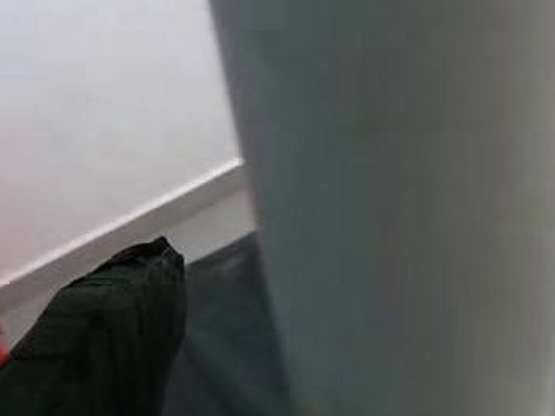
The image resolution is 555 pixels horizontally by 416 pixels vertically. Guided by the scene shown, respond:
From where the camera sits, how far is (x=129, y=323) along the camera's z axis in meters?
0.084

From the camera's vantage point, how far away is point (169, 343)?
0.098 metres

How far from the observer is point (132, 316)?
0.281 ft

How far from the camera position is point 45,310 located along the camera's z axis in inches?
3.28

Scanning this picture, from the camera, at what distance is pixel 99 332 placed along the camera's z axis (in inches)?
3.04
